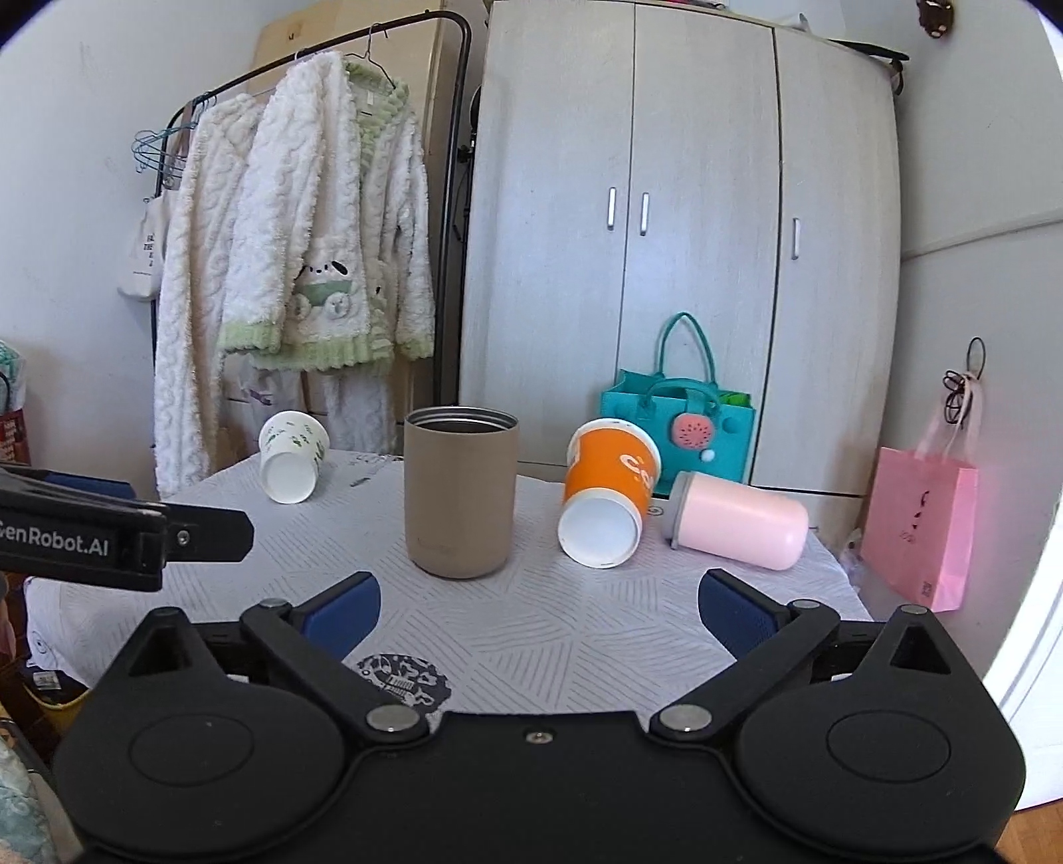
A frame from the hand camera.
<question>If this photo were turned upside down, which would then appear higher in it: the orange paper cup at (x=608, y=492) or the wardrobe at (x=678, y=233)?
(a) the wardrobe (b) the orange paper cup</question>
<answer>(b)</answer>
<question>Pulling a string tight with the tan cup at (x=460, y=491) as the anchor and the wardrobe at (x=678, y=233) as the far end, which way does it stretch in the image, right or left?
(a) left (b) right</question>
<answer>(b)</answer>
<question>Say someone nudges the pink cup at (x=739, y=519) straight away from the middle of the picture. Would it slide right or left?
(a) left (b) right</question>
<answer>(b)</answer>
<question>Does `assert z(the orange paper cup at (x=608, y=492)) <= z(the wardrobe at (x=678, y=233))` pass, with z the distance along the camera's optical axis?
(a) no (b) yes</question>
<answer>(b)</answer>
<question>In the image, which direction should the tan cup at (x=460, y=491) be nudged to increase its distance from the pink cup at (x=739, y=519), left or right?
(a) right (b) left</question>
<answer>(b)</answer>
